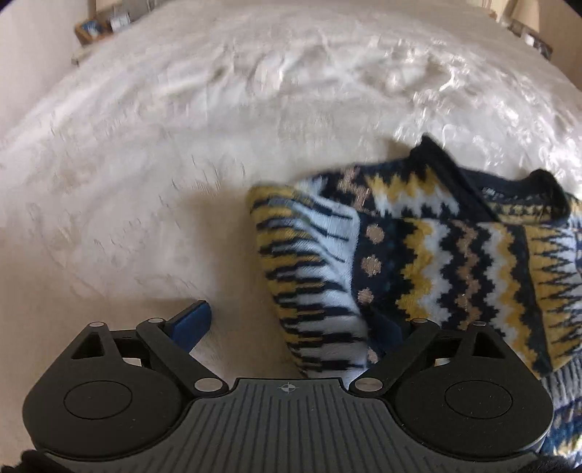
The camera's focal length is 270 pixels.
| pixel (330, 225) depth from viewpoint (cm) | 15 |
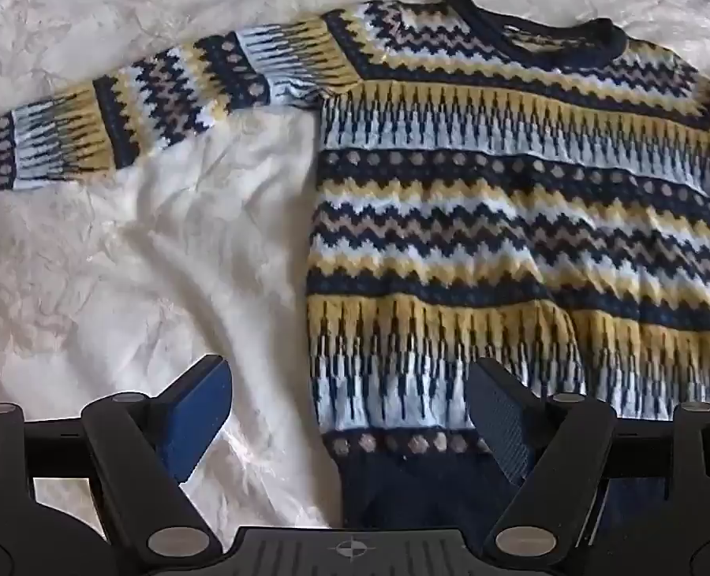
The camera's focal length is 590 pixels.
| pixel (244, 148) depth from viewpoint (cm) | 46 |
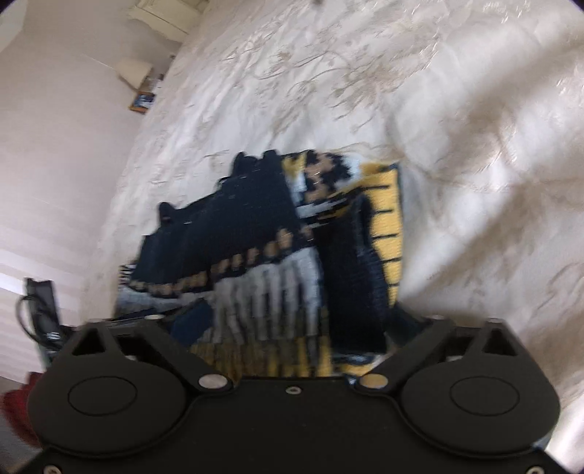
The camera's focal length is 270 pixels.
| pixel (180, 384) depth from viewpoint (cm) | 5 |
